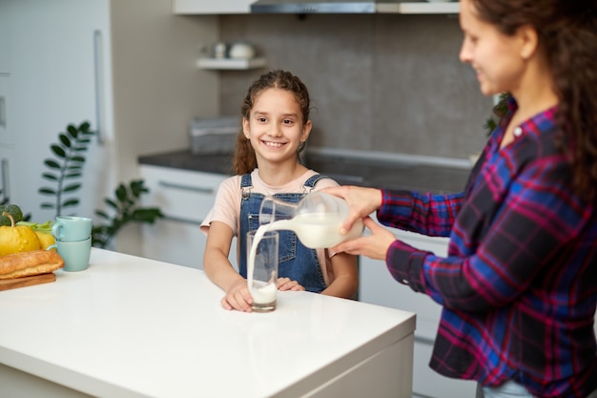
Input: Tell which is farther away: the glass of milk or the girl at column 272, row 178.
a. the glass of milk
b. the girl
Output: b
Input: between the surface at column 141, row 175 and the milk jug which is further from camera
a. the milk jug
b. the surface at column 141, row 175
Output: b
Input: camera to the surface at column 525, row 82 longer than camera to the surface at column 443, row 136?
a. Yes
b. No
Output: b
